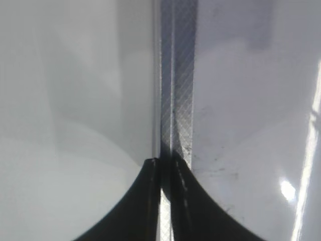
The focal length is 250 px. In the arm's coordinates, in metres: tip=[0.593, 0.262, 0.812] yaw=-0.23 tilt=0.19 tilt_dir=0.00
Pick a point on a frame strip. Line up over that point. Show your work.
Frame strip: pixel (165, 171)
Spot straight below the gripper: (155, 156)
Error right in the image ≈ 0.002 m
Error up in the image ≈ 0.001 m
Image right, in the arm's axes = (cos(yaw), sin(yaw)) = (cos(-0.23), sin(-0.23)) = (0.974, -0.228)
Image up, in the arm's axes = (-sin(yaw), cos(yaw)) = (0.228, 0.974)
Move = error right * image right + error up * image up = 0.002 * (0.974, -0.228) + 0.001 * (0.228, 0.974) = (0.002, 0.001) m
New position = tip + move = (0.593, 0.262) + (0.002, 0.001) = (0.595, 0.263) m
Distance to move = sqrt(0.002^2 + 0.001^2) = 0.002 m
Lined up to begin with (within 0.02 m)? 0.002 < 0.02, so yes
